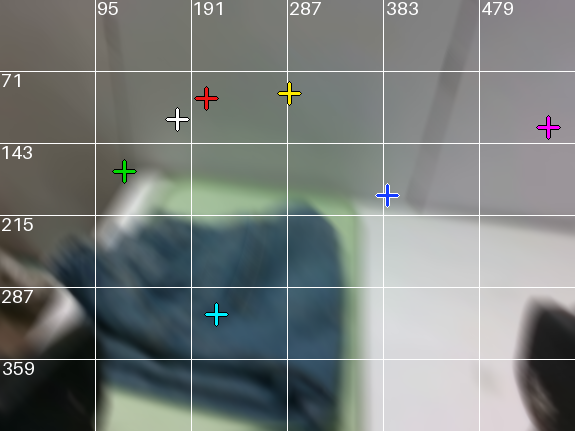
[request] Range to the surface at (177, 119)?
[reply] 60.6 cm
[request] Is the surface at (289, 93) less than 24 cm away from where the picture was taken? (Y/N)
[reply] N
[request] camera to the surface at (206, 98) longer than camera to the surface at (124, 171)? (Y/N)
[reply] N
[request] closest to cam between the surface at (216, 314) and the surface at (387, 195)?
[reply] The surface at (216, 314)
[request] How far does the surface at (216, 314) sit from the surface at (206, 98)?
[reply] 28.4 cm
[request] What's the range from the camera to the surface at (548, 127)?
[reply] 55.1 cm
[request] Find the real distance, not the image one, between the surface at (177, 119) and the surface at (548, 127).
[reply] 47.4 cm
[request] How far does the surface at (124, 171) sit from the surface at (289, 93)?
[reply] 29.2 cm
